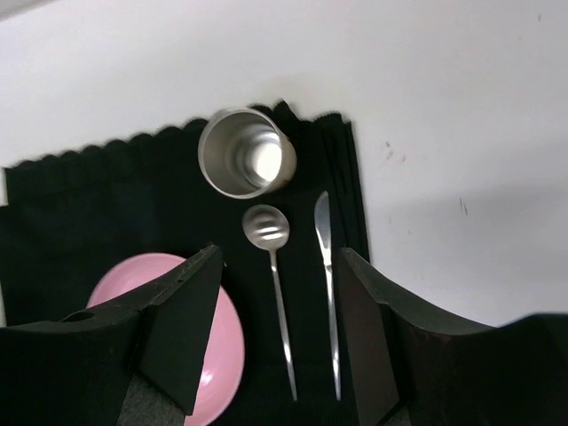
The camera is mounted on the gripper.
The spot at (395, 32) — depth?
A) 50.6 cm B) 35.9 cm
B) 35.9 cm

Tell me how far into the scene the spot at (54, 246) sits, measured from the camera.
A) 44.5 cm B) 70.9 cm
A) 44.5 cm

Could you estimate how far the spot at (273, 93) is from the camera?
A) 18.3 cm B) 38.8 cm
B) 38.8 cm

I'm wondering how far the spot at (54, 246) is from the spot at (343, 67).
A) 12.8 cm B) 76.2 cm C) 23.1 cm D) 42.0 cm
D) 42.0 cm

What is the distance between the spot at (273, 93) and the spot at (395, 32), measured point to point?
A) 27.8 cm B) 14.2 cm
B) 14.2 cm

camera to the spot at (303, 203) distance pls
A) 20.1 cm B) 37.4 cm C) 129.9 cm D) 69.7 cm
B) 37.4 cm

